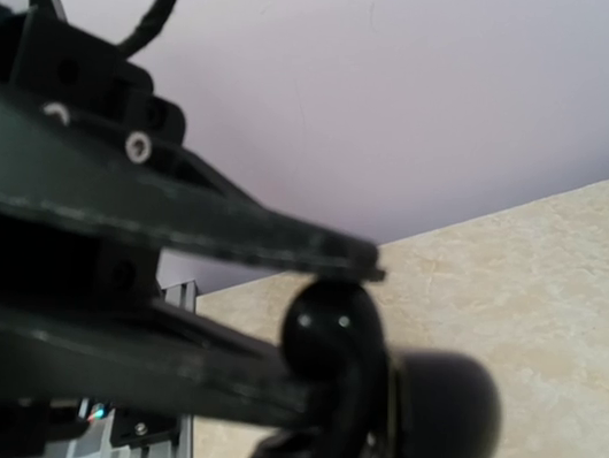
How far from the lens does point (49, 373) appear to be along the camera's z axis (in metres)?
0.080

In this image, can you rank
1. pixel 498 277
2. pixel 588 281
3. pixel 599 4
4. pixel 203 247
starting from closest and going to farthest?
1. pixel 203 247
2. pixel 588 281
3. pixel 498 277
4. pixel 599 4

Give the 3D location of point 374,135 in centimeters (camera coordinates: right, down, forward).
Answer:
(9.3, -12.5, 77.7)

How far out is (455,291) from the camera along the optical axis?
0.644 metres

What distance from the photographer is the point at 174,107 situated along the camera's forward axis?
0.145m

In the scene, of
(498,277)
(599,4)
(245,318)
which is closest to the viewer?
(498,277)

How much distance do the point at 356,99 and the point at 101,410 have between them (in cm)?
48.9

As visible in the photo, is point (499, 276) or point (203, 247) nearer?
point (203, 247)

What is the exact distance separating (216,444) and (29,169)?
47.2cm

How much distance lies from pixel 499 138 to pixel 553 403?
0.452 metres

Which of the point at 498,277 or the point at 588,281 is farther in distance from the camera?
the point at 498,277

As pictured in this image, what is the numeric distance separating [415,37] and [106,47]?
2.164 ft

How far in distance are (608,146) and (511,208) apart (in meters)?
0.213

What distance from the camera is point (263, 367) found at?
0.262ft

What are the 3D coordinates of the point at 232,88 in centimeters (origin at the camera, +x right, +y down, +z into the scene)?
(-9.0, -17.7, 72.6)

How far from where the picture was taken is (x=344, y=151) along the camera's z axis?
0.779 m

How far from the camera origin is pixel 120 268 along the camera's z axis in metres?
0.135

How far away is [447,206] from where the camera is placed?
835 millimetres

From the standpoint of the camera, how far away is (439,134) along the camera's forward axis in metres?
0.792

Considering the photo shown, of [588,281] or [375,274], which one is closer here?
[375,274]

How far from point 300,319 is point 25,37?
0.095m

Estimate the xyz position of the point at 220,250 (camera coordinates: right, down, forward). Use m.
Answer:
(-0.011, 0.003, 0.076)

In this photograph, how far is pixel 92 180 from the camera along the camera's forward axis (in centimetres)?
8.0
